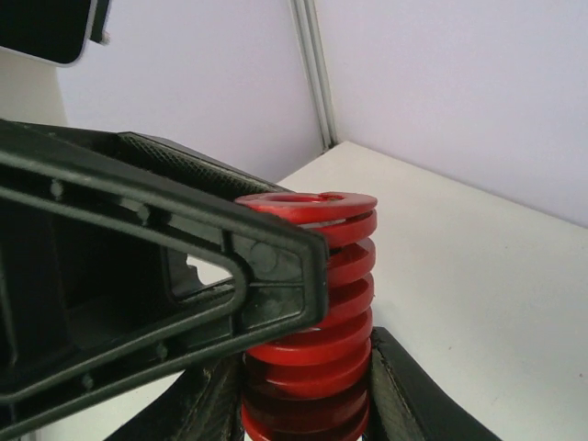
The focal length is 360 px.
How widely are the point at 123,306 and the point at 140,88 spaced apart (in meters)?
0.567

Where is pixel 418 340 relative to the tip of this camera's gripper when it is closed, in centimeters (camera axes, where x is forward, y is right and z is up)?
(32.7, 14.5, -10.7)

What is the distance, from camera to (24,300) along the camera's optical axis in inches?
2.85

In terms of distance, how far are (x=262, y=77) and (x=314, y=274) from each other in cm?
70.3

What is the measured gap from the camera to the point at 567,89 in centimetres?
40.0

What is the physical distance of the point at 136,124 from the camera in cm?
59.6

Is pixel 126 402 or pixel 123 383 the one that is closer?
pixel 123 383

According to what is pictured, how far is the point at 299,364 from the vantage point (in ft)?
0.234

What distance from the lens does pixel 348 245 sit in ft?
0.264

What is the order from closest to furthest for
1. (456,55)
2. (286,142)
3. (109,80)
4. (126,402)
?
1. (126,402)
2. (456,55)
3. (109,80)
4. (286,142)

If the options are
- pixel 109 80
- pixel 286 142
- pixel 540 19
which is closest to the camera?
pixel 540 19

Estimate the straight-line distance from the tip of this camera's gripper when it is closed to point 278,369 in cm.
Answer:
2.2

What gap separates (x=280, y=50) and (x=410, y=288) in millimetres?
511

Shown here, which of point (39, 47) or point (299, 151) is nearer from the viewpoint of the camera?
point (39, 47)

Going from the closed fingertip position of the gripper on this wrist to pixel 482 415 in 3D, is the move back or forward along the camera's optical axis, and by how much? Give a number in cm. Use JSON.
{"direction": "forward", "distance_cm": 25.3}

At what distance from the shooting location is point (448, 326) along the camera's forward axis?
1.402 feet

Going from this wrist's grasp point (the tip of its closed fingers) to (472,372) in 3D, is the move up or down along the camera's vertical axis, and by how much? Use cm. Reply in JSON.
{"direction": "down", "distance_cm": 12.8}

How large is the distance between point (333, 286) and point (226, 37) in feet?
2.168

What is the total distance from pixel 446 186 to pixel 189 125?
46.8 cm

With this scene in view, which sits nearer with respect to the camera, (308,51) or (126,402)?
(126,402)

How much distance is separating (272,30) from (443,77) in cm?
33.3

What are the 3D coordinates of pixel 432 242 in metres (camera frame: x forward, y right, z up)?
(0.535, 0.204, -0.030)

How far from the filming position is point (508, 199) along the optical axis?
1.812 feet

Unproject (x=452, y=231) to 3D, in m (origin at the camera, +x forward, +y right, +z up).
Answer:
(0.542, 0.237, -0.014)

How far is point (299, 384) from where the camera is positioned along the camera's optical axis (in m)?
0.072

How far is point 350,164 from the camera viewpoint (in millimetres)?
744

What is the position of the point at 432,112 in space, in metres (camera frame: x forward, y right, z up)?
(0.577, 0.221, 0.176)
